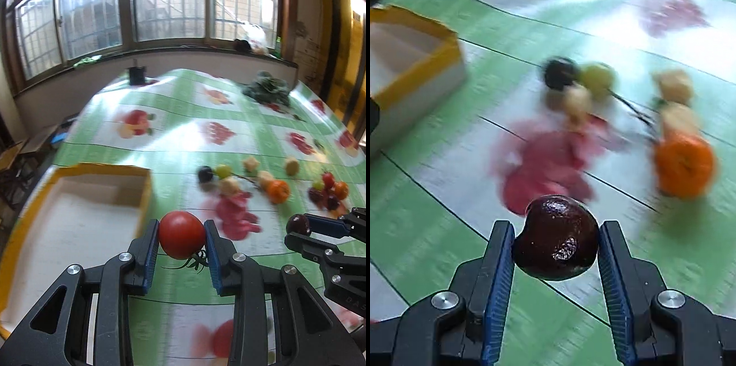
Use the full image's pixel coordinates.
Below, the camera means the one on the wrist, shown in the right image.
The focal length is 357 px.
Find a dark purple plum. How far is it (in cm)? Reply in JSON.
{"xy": [557, 238], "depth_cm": 10.9}
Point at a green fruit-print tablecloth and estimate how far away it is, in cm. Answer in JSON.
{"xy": [692, 9], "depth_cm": 31.7}
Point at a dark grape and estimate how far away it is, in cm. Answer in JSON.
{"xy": [560, 73], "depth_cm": 25.4}
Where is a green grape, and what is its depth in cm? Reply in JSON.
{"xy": [597, 76], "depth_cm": 24.1}
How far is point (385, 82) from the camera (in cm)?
30.7
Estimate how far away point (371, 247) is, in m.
0.198
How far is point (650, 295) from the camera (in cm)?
8.0
